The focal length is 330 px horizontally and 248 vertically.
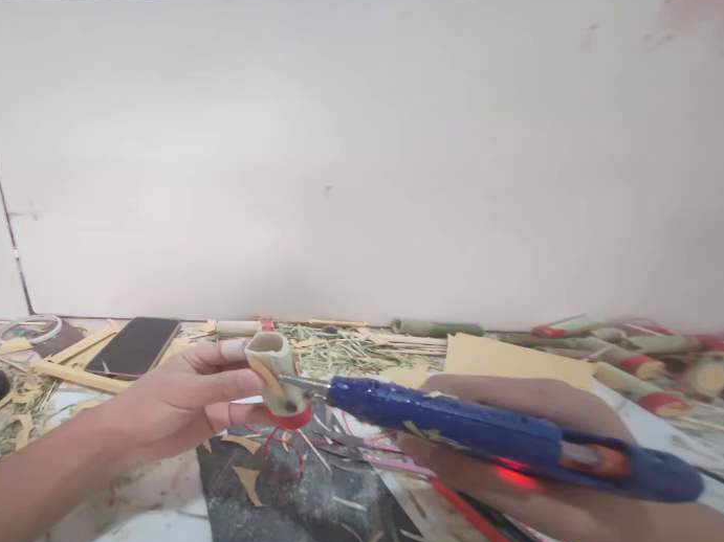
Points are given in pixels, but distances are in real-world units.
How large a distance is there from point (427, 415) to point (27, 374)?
39.6cm

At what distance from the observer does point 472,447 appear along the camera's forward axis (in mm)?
144

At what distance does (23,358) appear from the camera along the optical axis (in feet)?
0.887

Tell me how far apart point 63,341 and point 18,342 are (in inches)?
2.20

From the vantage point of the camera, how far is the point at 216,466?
0.231 meters

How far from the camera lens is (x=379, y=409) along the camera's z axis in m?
0.144

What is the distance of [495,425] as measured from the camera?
5.65 inches

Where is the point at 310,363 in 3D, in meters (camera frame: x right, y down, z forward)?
(-0.056, 0.148, 0.405)

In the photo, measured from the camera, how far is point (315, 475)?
0.257 meters

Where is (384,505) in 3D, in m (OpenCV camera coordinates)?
(0.018, 0.229, 0.256)

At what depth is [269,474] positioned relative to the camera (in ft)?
0.796

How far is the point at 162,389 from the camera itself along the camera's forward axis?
153 mm

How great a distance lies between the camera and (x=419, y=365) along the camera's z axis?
0.470m

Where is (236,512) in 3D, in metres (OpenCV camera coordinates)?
(-0.078, 0.228, 0.204)

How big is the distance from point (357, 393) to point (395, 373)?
0.304 m
